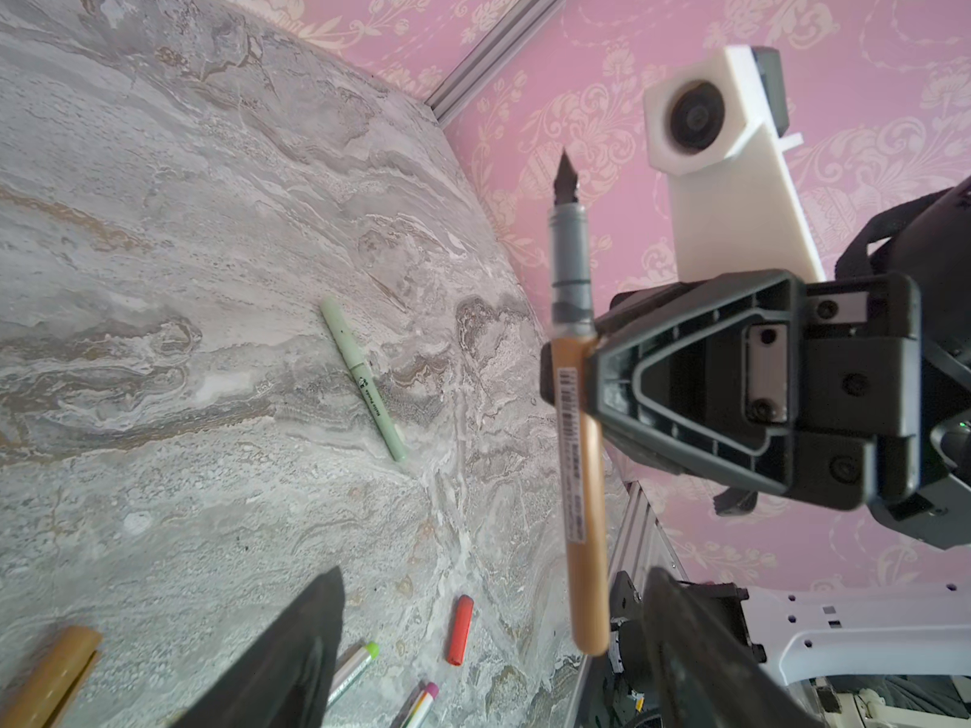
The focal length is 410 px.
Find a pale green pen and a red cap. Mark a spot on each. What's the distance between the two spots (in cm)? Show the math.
Pale green pen: pixel (334, 316), depth ≈ 33.5 cm
Red cap: pixel (463, 613), depth ≈ 31.6 cm
Offset across the image ≈ 24.1 cm
Depth offset = 33.5 - 31.6 = 1.9 cm
Total distance = sqrt(offset across the image^2 + depth offset^2) = sqrt(24.1^2 + 1.9^2) = 24.2 cm
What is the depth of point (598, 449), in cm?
10.1
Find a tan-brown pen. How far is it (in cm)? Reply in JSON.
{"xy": [573, 316], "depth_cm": 9.8}
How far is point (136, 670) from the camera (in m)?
0.179
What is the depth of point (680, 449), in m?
0.110
